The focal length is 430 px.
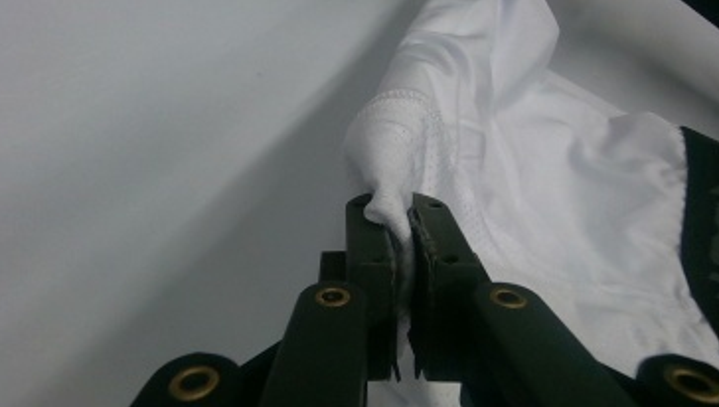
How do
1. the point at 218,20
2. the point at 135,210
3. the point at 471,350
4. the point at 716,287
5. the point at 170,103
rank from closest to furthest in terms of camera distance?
the point at 471,350, the point at 135,210, the point at 170,103, the point at 218,20, the point at 716,287

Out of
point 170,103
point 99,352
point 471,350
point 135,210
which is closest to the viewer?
point 471,350

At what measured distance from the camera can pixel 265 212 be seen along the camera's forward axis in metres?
0.16

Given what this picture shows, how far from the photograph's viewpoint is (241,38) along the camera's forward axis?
0.19m

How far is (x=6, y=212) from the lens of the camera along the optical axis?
5.11 inches

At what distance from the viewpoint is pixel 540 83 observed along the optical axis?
24.7 centimetres

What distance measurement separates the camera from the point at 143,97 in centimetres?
16.2

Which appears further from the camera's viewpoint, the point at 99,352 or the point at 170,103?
the point at 170,103

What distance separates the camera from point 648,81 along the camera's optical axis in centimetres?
30.8

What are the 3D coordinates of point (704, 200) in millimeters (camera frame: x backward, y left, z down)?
(-233, -187, -2)

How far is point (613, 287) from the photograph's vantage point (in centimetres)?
20.8

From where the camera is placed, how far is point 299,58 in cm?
20.0

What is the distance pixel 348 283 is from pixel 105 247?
0.10m

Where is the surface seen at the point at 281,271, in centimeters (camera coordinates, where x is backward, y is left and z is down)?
(-14.9, 2.7, 2.4)

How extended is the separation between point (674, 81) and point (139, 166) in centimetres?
36.8

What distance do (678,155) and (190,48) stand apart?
261 mm

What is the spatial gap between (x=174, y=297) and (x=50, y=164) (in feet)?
0.20

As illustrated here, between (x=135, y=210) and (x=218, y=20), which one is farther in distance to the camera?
(x=218, y=20)

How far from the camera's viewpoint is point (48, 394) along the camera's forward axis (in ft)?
0.38

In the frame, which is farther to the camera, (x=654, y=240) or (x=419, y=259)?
(x=654, y=240)

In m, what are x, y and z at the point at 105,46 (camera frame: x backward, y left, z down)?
(-0.167, 0.100, -0.062)

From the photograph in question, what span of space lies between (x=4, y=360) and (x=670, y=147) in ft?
1.01

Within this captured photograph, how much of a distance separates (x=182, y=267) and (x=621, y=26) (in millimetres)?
362
